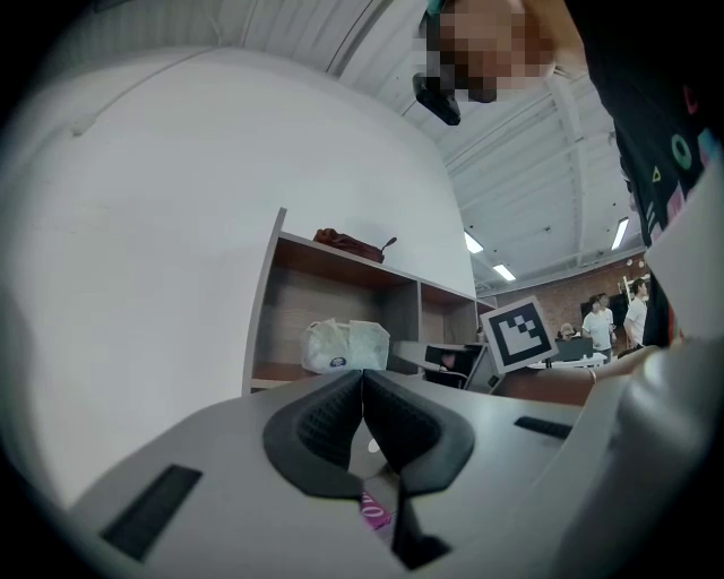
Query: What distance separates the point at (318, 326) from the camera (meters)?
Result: 0.292
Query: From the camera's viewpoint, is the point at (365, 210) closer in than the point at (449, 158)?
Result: Yes
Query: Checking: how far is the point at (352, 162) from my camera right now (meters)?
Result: 0.588
